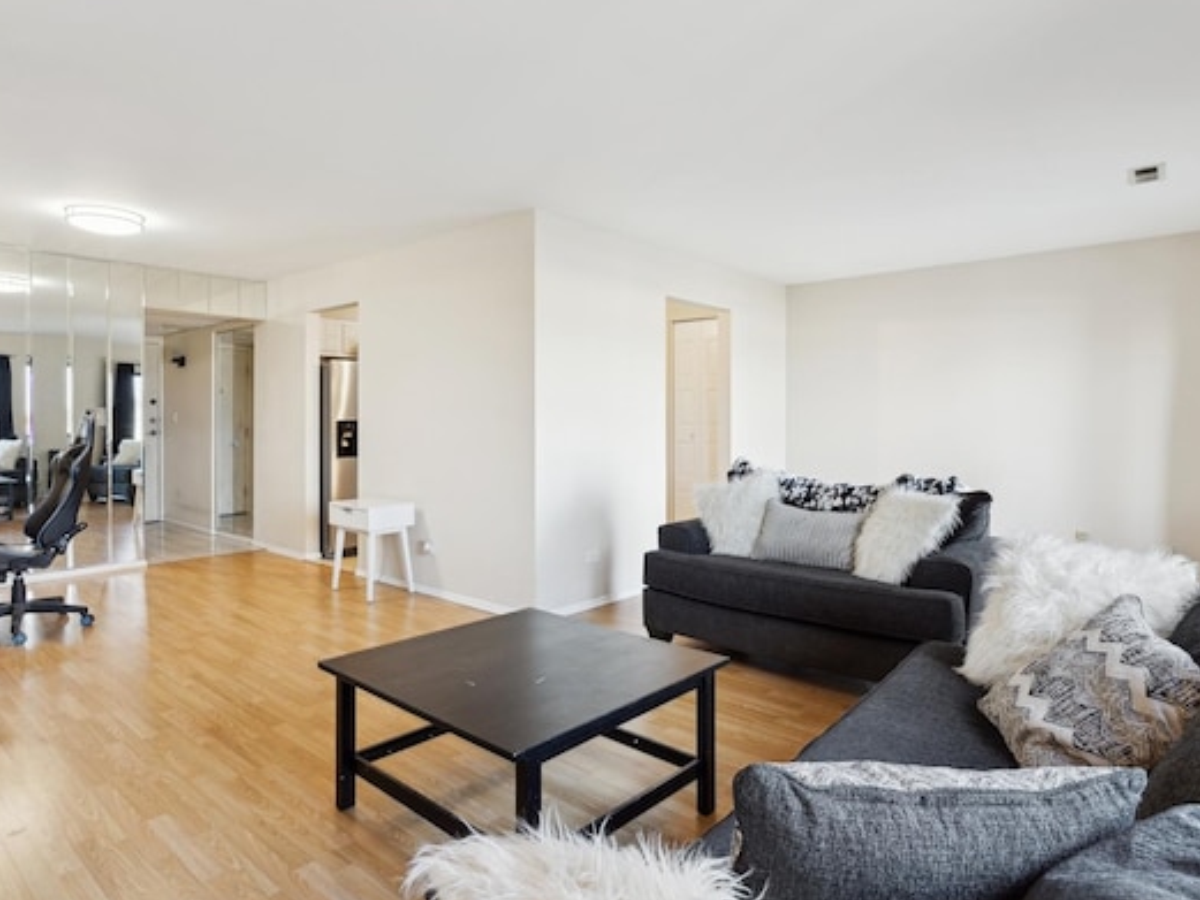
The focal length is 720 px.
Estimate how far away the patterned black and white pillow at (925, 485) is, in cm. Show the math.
Edge pixels: (892, 482), (958, 485)
Physical size: about 32.5 cm
Apparent size = sqrt((958 - 892)^2 + (485 - 482)^2) = 66 px
Depth = focal length * physical size / apparent size = 720 * 32.5 / 66 = 354.5 cm
